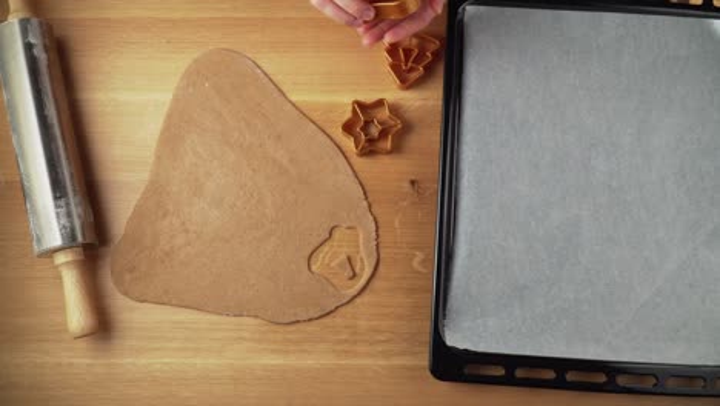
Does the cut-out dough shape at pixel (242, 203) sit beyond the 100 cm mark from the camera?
Nope
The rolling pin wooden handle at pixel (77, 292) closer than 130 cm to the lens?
Yep
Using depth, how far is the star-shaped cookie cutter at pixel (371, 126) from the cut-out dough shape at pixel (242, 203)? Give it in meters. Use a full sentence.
The straight-line distance between the star-shaped cookie cutter at pixel (371, 126) and the cut-out dough shape at pixel (242, 203) is 0.143 m.
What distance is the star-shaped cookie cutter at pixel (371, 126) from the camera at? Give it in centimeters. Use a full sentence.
Measured from the camera, the star-shaped cookie cutter at pixel (371, 126) is 86.3 cm away.
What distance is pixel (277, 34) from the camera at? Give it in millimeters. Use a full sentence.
The distance between the lens and pixel (277, 34) is 870 mm.
